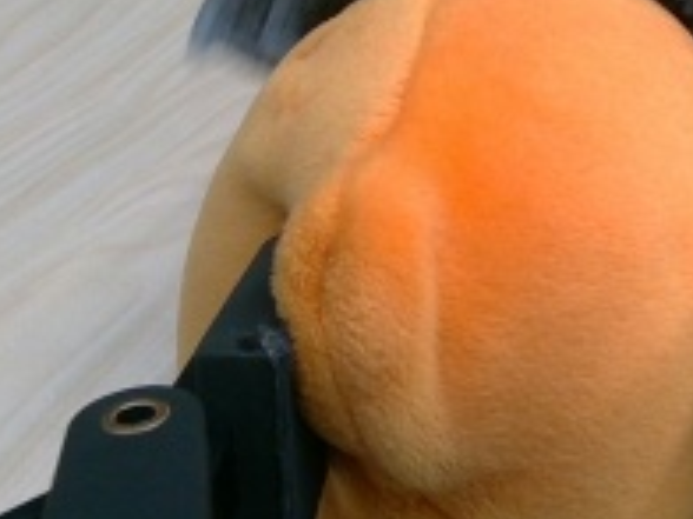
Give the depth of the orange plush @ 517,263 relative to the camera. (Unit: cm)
around 7.6 cm
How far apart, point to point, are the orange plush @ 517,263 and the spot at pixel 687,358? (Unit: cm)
around 2.1 cm
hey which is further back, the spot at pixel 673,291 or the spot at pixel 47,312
the spot at pixel 47,312
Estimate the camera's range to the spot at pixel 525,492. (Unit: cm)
around 7.7 cm
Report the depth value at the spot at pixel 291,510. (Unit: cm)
around 7.9 cm
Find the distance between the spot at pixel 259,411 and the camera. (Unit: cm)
around 7.6 cm
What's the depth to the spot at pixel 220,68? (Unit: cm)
around 32.5 cm
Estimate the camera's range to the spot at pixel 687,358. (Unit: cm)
around 7.6 cm
